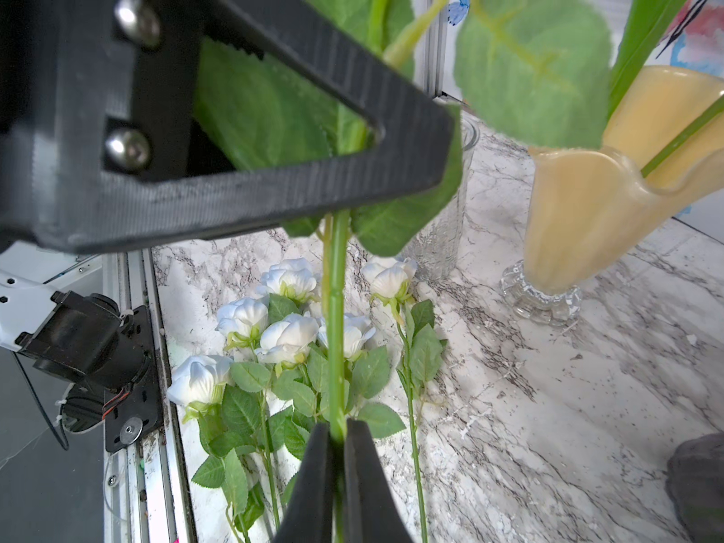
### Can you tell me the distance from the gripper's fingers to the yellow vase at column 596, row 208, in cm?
approx 25.6cm

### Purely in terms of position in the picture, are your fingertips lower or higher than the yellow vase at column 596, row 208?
lower

